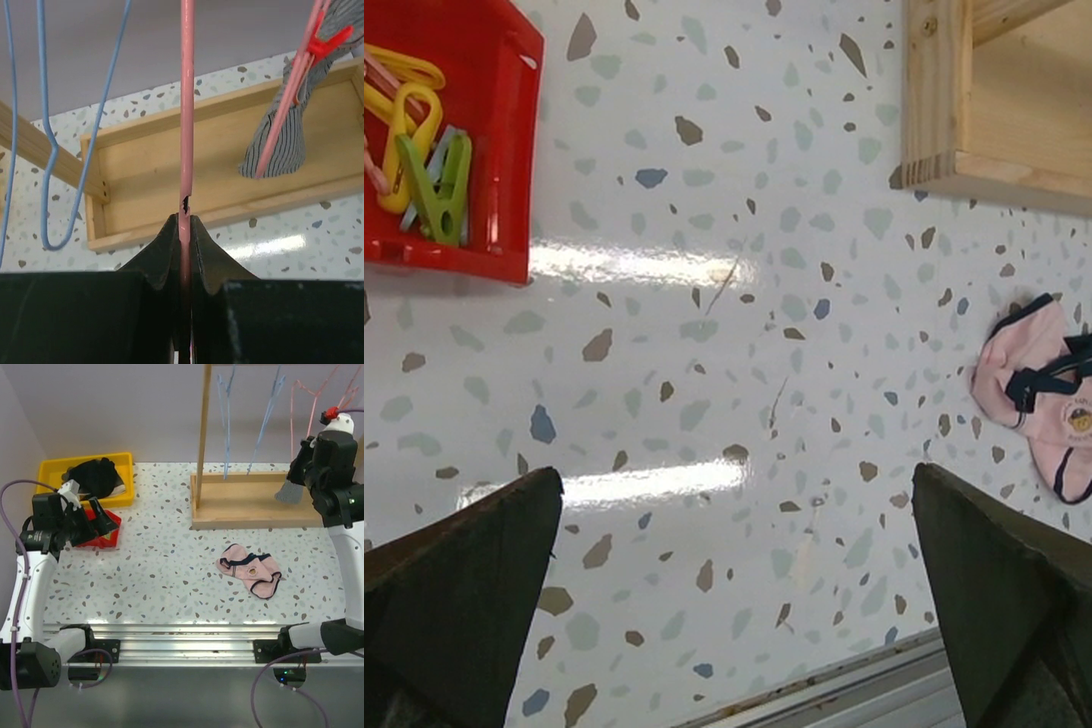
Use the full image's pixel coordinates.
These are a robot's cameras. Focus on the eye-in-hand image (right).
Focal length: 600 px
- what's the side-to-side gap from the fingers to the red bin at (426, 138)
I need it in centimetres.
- It's 14.3 cm to the left.
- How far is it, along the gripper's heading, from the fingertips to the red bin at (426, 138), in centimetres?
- About 17.2 cm.
